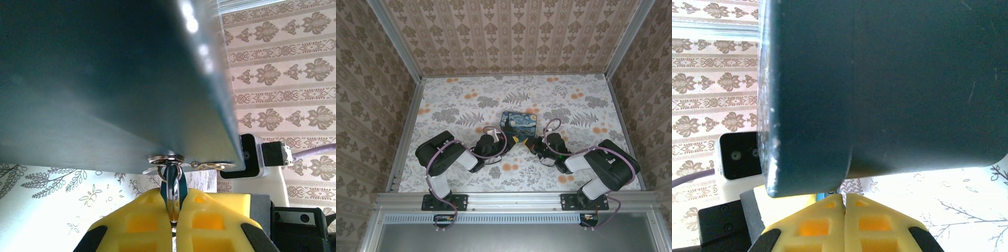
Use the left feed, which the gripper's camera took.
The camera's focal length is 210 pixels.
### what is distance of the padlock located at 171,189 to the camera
Roughly 8.3 cm from the viewpoint.

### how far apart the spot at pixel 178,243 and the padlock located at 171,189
Just about 2.8 cm.

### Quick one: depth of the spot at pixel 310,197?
About 56.8 cm from the camera.

